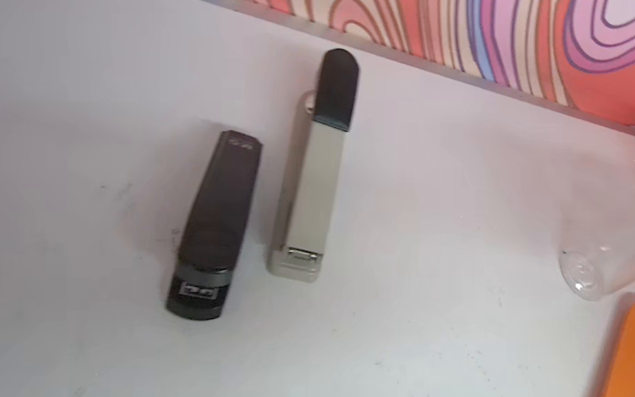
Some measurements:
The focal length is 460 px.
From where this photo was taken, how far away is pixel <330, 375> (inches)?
Looks like 11.1 inches.
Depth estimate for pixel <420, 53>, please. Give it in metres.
Estimated at 0.485 metres.
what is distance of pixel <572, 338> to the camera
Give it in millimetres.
Close to 341 millimetres.
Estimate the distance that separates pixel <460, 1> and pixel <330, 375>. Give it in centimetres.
I'd say 34.9 centimetres.
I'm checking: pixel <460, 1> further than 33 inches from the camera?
no
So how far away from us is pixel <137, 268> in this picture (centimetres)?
Roughly 28.7 centimetres from the viewpoint.
